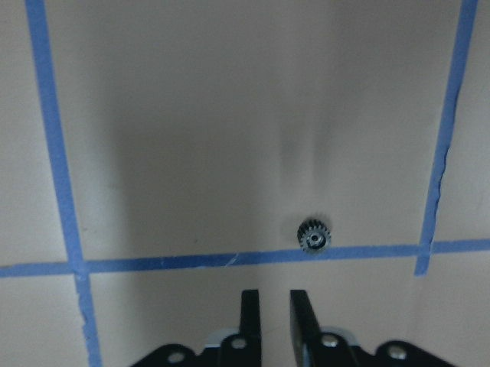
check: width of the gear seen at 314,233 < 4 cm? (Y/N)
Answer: Y
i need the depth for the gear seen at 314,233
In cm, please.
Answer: approx. 23.8 cm
